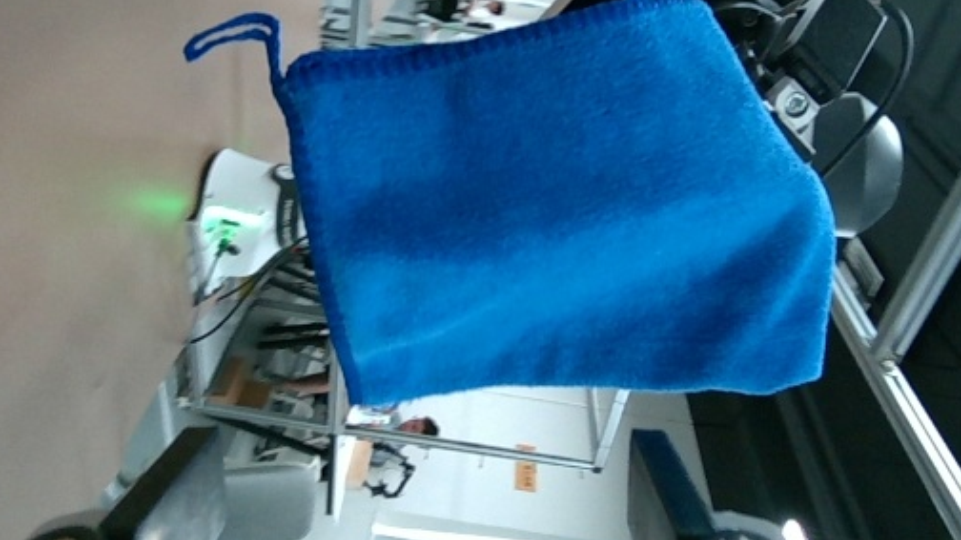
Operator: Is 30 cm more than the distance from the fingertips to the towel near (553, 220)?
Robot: Yes
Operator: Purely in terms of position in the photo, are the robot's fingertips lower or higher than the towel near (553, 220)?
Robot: Lower
